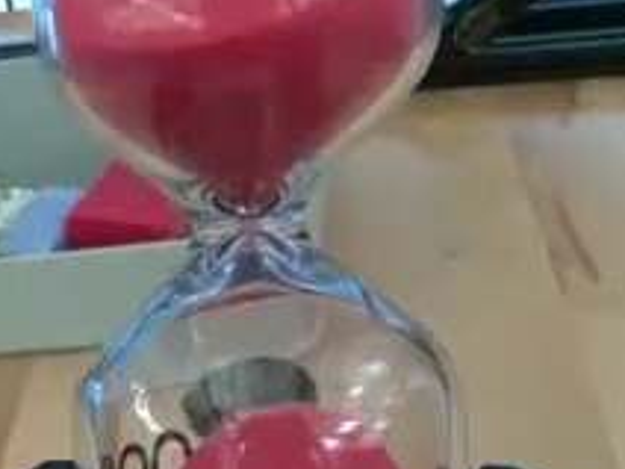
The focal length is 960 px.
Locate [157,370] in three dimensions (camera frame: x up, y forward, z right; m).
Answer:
(-0.013, 0.089, -0.015)

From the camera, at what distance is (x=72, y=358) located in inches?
16.35

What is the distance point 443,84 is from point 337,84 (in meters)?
0.52

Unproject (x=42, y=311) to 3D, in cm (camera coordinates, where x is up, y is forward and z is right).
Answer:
(-3.3, 40.1, -11.7)

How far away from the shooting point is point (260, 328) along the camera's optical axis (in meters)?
0.09

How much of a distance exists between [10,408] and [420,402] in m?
0.34

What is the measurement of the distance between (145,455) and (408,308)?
35.3cm

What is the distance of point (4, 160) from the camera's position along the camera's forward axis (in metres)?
0.48

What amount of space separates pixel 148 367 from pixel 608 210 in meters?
0.43

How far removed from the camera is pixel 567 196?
500mm

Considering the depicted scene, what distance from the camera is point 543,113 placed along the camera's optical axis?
56.6cm

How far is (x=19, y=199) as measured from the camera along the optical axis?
442mm

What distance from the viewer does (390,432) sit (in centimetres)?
8.8

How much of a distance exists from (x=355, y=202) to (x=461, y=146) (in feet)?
0.25

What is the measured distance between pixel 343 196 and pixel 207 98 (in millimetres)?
423

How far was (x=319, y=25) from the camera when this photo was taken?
87 millimetres

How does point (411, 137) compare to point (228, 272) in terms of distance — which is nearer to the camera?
point (228, 272)

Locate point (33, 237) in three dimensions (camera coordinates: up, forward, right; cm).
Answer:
(-0.1, 41.1, -12.3)

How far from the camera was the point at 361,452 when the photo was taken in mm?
86
